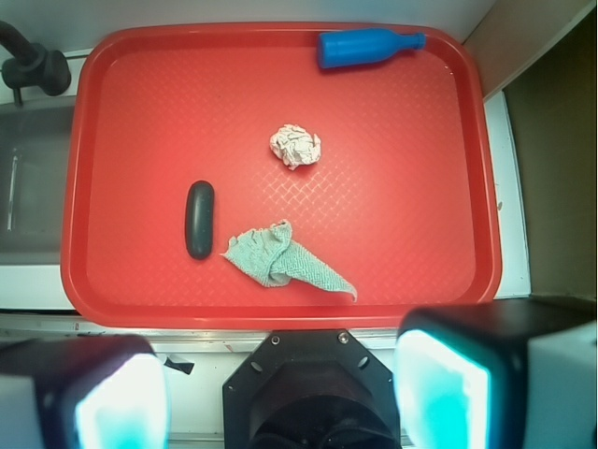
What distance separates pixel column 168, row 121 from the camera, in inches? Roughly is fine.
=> 12
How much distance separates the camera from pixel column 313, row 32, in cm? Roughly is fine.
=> 30
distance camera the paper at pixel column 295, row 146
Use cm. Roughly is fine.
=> 29
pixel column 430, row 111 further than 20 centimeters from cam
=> yes
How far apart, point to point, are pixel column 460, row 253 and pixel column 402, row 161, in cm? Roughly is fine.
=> 11
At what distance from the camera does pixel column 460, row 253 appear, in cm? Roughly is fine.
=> 29
